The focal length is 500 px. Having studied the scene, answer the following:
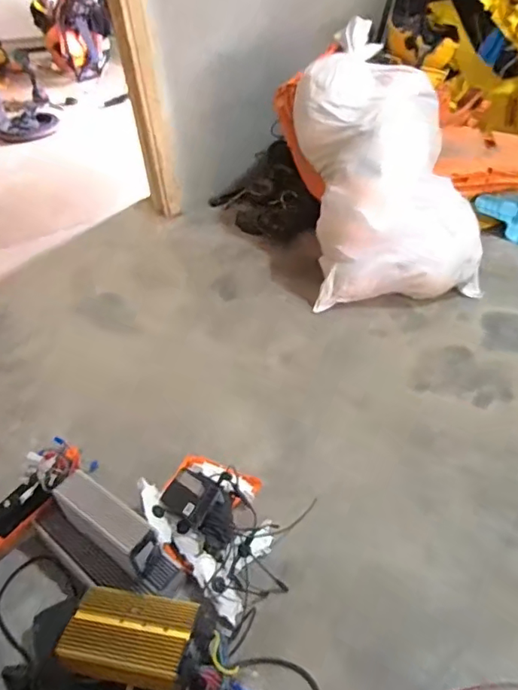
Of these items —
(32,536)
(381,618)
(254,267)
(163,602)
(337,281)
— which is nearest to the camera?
(163,602)

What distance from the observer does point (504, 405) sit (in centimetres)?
129.2

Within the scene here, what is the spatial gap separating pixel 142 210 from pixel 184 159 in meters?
0.288

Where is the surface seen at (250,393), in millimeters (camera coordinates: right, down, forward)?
(-24, 133, 1399)

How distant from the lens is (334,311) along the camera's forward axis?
63.73 inches

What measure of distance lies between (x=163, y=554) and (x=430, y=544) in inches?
21.15

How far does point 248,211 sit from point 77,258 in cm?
67.7

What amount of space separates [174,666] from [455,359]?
3.391 feet

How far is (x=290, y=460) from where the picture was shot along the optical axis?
126.7cm

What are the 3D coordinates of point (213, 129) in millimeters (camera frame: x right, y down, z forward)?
(-180, -852, 1971)

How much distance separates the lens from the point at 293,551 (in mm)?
1046

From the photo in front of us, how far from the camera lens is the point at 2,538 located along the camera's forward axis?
105.6cm

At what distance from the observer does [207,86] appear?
1847mm

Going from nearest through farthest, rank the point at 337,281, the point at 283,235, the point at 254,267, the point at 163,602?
the point at 163,602 → the point at 337,281 → the point at 254,267 → the point at 283,235

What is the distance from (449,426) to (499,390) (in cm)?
21.0

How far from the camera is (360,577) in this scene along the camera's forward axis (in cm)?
100.9

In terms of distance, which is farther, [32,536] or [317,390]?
[317,390]

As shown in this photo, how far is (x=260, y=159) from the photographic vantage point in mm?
2165

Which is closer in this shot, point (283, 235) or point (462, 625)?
point (462, 625)

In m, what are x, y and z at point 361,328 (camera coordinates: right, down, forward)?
(0.315, -0.052, 1.550)

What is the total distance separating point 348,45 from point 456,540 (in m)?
1.426

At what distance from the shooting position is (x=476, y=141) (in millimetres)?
1823
